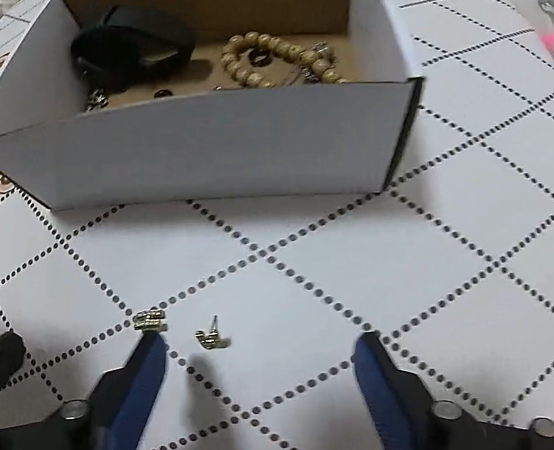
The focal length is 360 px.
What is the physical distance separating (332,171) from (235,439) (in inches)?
4.45

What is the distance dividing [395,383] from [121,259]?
0.129 metres

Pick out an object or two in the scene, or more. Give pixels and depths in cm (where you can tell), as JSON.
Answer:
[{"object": "white cardboard box", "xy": [203, 145], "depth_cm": 12.5}, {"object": "round patterned table", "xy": [380, 269], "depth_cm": 14.5}, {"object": "black band", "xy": [135, 42]}, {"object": "wooden bead bracelet", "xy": [278, 60]}]

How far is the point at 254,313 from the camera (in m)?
0.143

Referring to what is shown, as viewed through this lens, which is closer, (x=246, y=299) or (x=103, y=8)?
(x=246, y=299)

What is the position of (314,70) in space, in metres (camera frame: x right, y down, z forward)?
(0.020, -0.082, 0.180)

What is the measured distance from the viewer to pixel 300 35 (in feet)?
0.659

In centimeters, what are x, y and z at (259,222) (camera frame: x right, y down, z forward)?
(-0.8, -0.1, 15.8)

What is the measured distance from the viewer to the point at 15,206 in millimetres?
177

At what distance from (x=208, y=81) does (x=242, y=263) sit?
0.110 metres

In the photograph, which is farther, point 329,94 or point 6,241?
point 6,241

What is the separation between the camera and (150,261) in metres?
0.155

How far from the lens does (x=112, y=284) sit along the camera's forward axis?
6.00 inches

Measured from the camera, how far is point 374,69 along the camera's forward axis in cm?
14.6

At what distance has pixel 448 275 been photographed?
0.141 meters

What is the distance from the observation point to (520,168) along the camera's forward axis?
0.516 ft

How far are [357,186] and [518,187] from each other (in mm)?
88

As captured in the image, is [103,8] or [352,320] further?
[103,8]
